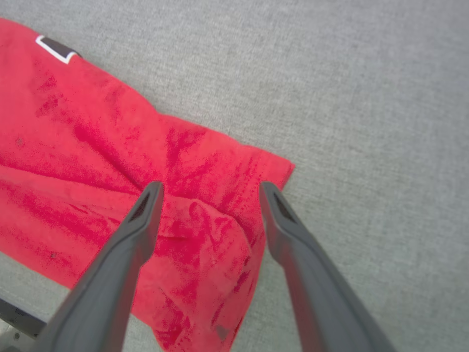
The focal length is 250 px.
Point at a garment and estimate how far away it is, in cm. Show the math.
Location: (38, 147)
Endpoints: (14, 259), (108, 74)
Span in the image = √((108 − 14)² + (259 − 74)²) = 208 px
Physical span ≈ 12.9 cm
Depth = focal length × physical span / span in the image = 250 × 12.9 / 208 = 15.5 cm
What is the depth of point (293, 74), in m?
0.157
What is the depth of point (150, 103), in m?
0.158
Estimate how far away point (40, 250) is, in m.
0.148
